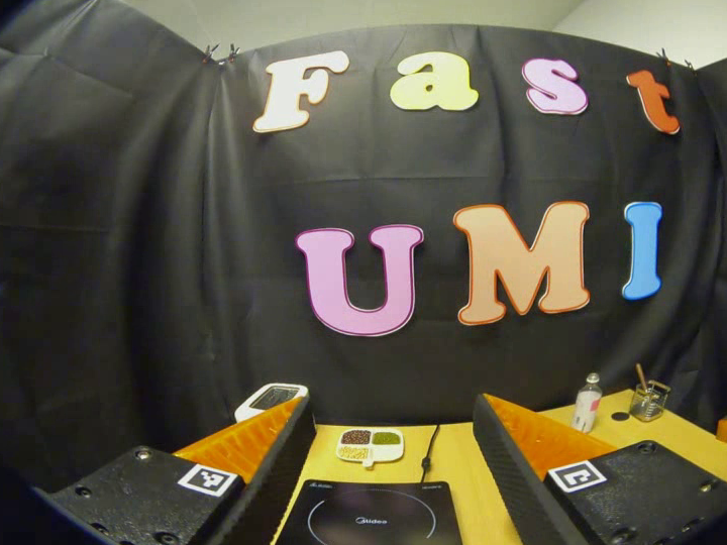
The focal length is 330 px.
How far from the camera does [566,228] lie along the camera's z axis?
24.38 inches

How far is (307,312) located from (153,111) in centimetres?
73.2

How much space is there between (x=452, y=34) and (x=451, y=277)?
31.27 inches

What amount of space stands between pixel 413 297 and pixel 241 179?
56.1 cm

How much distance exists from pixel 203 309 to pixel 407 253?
55.6 centimetres

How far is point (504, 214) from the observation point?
2.084 feet

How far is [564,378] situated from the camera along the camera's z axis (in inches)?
26.88

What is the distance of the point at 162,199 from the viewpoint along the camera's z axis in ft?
2.20

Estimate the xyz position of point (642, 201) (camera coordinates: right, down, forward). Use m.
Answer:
(0.714, -0.198, 0.577)

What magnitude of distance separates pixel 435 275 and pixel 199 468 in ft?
2.15

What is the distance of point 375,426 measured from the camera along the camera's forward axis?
0.78 metres

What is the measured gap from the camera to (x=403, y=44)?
694mm

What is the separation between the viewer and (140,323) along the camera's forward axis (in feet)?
1.99

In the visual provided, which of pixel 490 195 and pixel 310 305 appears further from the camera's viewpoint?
pixel 310 305

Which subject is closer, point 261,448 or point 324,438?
point 261,448

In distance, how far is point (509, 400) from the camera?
715mm

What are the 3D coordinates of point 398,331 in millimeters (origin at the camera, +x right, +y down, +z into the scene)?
(78, 153, 720)

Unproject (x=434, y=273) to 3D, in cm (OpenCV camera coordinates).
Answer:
(15.5, 0.2, 69.0)

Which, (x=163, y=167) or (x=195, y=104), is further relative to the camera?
(x=195, y=104)

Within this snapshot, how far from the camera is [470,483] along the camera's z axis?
476mm

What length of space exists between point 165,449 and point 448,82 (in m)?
1.30
